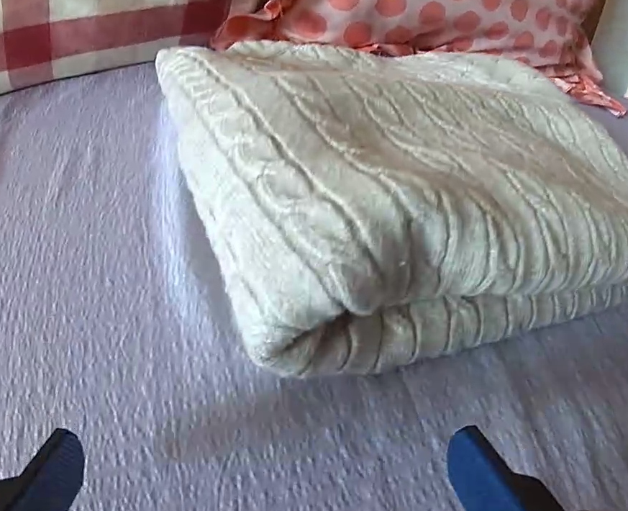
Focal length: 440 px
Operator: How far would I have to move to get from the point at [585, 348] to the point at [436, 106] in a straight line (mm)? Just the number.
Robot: 126
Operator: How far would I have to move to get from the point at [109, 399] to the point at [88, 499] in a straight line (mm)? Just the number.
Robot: 34
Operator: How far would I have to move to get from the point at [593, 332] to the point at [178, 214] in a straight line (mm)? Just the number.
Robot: 202
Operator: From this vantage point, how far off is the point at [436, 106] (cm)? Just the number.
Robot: 18.0
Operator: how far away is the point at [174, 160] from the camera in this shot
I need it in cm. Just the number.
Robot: 21.7
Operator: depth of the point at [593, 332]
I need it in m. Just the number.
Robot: 0.180
